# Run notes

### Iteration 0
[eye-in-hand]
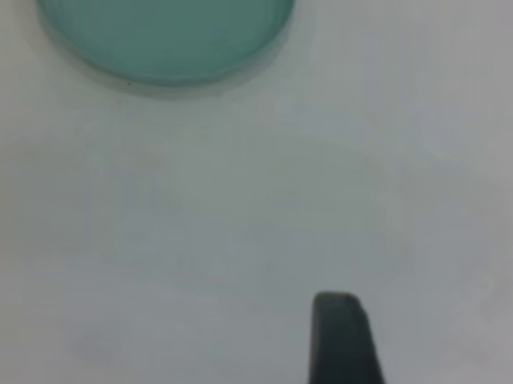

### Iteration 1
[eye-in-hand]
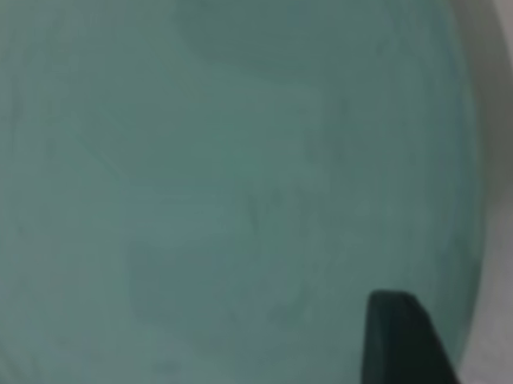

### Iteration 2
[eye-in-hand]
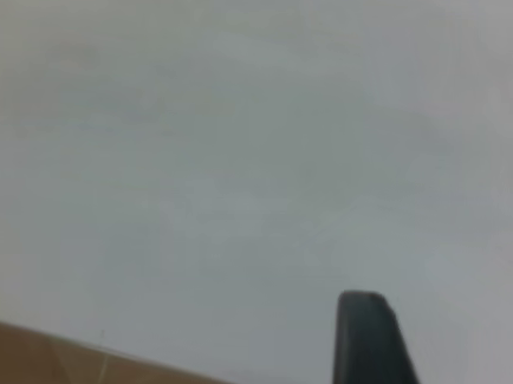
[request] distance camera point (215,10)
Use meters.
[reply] 0.473
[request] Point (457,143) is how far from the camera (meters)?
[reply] 0.460
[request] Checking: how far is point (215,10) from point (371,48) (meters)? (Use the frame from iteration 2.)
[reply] 0.106
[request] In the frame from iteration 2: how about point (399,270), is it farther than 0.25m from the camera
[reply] Yes.
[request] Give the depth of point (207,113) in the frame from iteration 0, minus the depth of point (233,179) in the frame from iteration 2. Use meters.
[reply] 0.080
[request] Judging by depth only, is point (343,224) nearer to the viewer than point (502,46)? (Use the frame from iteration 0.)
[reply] Yes.
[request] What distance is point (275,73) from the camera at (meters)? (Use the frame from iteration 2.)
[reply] 0.462
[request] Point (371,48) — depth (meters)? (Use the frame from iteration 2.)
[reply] 0.475
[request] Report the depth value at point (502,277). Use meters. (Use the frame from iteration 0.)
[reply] 0.487
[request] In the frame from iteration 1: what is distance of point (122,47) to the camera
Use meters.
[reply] 0.195
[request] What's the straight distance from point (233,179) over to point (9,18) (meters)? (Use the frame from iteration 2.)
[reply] 0.182
